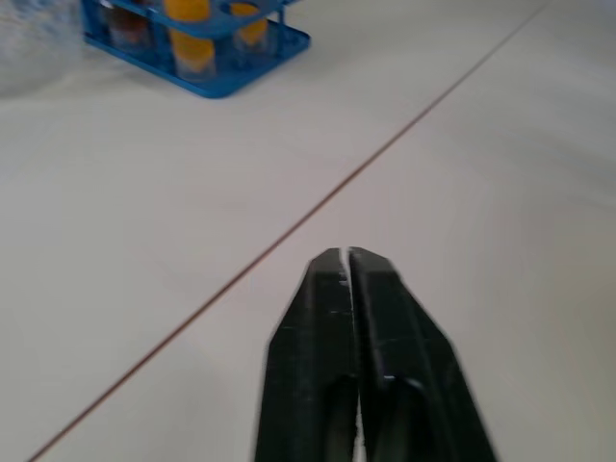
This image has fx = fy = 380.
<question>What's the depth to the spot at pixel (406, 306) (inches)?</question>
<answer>Somewhere near 2.8 in.</answer>
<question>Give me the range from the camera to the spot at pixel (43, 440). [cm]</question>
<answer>Depth: 12.0 cm.</answer>
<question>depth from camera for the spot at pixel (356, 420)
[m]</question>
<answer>I'd say 0.065 m.</answer>
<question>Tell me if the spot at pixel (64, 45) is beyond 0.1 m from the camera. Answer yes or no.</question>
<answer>Yes.</answer>
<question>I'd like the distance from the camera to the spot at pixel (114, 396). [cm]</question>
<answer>The depth is 13.0 cm.</answer>
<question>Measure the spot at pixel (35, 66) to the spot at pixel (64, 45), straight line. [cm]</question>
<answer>Just about 2.7 cm.</answer>
